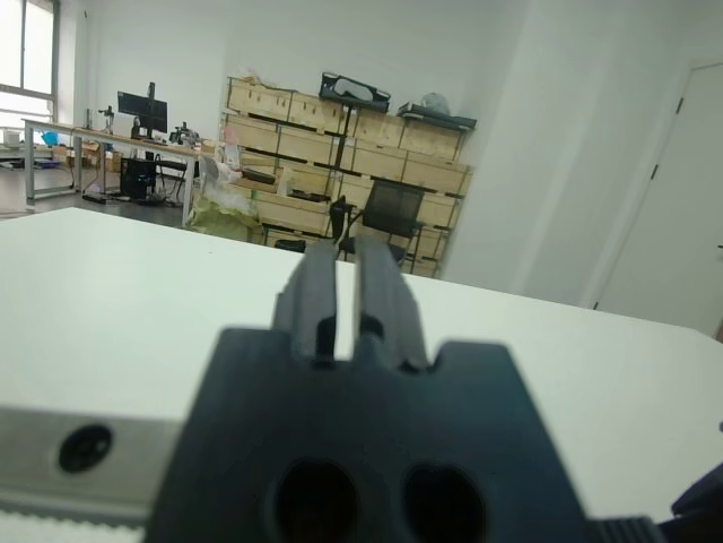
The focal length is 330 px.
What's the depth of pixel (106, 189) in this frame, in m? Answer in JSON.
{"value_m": 3.69}

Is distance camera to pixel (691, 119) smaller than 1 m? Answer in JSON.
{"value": false}

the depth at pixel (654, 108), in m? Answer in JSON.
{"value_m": 2.12}

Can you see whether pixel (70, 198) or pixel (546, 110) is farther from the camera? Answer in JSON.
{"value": "pixel (70, 198)"}

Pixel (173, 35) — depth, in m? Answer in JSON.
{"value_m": 3.56}

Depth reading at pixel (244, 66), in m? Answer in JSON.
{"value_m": 3.13}

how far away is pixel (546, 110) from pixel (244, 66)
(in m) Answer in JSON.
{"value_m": 2.60}

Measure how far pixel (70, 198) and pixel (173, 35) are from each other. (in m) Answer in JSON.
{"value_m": 2.04}

